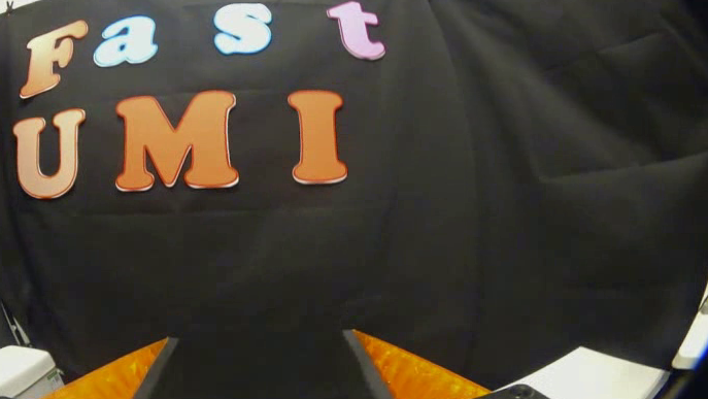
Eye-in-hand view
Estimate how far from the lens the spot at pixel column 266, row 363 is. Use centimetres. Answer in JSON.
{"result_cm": 97}
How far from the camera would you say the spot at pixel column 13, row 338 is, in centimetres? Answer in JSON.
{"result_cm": 65}
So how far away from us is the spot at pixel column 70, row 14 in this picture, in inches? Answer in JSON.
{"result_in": 28}
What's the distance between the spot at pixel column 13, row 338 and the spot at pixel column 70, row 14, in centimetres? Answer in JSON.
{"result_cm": 154}
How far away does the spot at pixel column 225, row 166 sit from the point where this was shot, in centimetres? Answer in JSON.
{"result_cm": 91}
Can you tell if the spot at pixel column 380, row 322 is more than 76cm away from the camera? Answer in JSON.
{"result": true}
